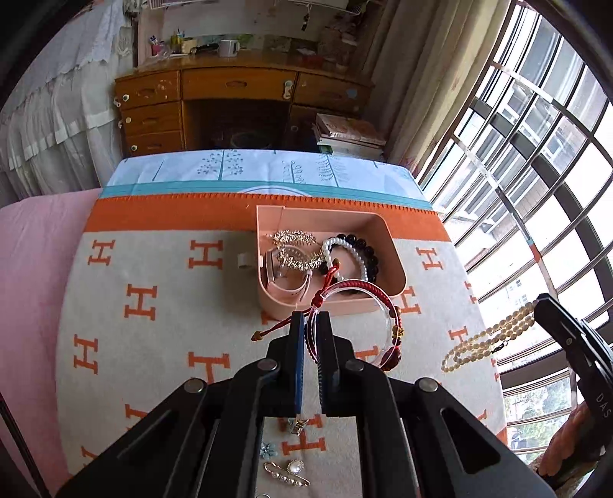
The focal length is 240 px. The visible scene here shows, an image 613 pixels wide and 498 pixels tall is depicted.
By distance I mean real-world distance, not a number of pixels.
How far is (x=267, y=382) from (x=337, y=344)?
0.115 feet

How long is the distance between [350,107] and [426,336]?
1010 millimetres

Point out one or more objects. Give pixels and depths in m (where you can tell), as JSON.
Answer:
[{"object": "orange-and-cream H-pattern blanket", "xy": [153, 299], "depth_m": 0.238}, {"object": "pearl bracelet", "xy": [345, 249]}, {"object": "black bead bracelet", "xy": [370, 249]}, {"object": "red cord bracelet", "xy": [383, 330]}, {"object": "wooden desk", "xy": [238, 104]}, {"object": "pink box", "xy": [395, 264], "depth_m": 0.289}]

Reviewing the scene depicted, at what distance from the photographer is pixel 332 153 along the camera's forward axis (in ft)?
2.608

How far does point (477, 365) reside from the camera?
26.9 cm

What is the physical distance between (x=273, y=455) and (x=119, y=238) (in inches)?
13.50

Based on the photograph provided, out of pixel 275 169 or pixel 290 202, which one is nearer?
pixel 290 202

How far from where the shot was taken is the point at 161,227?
29.1 centimetres

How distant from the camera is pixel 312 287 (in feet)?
0.934

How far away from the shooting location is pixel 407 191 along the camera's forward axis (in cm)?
45.7

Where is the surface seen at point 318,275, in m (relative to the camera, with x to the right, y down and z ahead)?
(0.017, 0.020, 0.295)

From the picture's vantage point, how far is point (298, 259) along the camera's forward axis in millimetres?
282

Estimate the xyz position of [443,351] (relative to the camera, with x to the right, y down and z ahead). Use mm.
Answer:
(197, 129, 275)

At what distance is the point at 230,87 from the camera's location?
75.4 centimetres

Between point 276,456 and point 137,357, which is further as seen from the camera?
point 137,357

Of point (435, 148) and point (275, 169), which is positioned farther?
point (435, 148)

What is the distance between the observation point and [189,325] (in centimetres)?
23.4

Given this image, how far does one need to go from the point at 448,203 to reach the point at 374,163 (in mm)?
562
